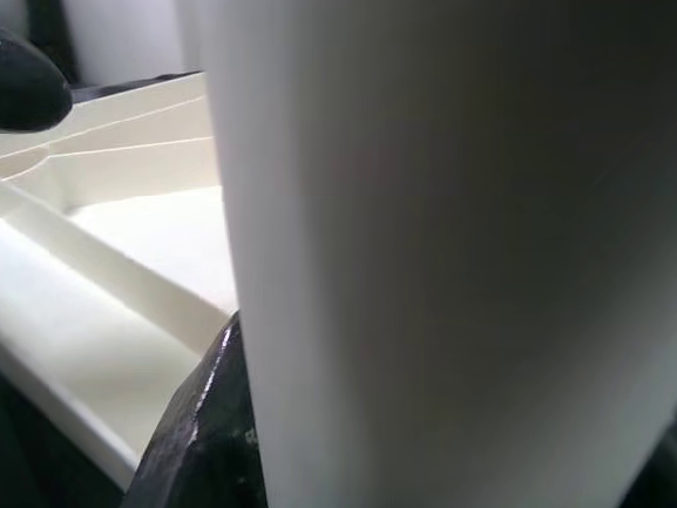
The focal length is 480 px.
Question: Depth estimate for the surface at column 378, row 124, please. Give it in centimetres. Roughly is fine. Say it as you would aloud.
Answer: five centimetres

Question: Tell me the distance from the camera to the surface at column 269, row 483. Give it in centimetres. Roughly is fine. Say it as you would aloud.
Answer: six centimetres

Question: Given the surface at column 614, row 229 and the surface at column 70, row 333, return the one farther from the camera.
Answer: the surface at column 70, row 333

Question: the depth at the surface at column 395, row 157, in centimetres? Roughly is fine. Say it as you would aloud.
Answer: five centimetres

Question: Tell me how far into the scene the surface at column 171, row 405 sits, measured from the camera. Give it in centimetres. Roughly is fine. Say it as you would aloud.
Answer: seven centimetres

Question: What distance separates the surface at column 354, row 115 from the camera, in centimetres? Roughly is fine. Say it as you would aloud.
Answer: five centimetres

